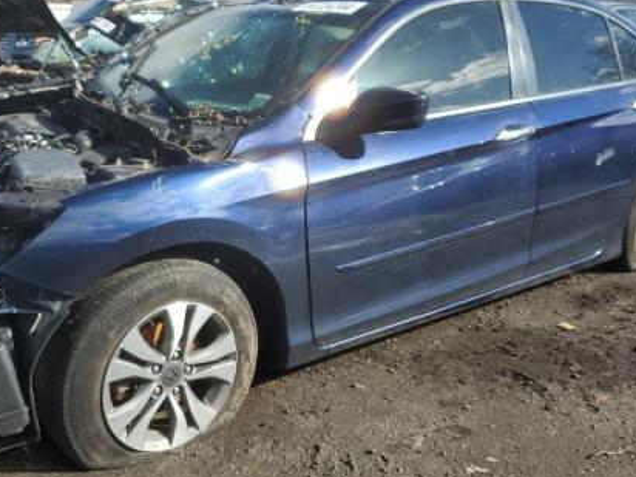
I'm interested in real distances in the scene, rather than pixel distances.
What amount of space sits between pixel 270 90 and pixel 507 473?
1768 millimetres

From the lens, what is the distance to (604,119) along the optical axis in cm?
417

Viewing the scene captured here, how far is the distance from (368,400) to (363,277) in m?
0.55

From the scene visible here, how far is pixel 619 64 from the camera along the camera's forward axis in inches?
176

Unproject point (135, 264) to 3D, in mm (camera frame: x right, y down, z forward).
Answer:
(-648, 93, 2743)

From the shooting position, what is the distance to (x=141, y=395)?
2.79m

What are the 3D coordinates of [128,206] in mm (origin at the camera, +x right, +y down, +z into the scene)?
(-651, -112, 2662)

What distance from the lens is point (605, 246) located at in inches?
177

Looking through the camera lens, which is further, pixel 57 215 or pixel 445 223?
pixel 445 223

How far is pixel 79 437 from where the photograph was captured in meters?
2.69

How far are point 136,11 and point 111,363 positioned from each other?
936 cm

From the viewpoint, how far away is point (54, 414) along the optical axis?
2.64 metres

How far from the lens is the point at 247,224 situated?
2.89m

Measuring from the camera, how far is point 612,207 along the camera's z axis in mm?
4373

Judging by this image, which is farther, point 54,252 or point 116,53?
point 116,53

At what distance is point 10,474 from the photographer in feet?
9.23

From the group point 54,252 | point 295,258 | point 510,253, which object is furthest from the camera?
point 510,253

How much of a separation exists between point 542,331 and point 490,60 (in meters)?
1.41

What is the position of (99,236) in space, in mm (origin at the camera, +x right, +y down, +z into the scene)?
(-734, -5, 2596)

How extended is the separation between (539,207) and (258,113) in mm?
1550

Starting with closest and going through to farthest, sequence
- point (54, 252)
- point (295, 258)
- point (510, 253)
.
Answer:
point (54, 252)
point (295, 258)
point (510, 253)

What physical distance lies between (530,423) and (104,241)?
186cm

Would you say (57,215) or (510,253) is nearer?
(57,215)
